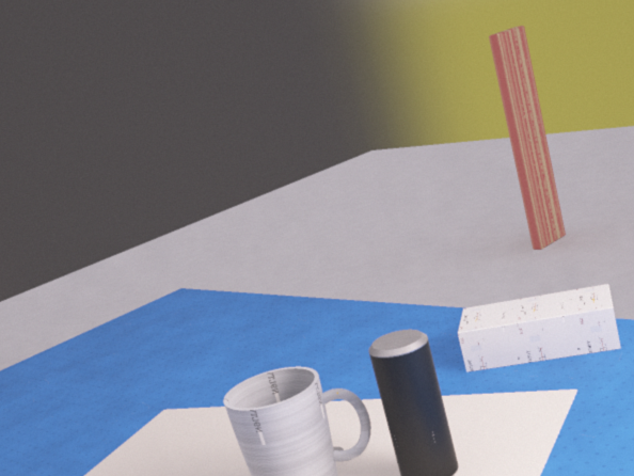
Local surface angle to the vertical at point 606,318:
0°
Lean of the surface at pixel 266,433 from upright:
3°
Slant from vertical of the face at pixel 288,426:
3°
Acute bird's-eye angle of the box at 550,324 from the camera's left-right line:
13°
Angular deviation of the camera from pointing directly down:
77°
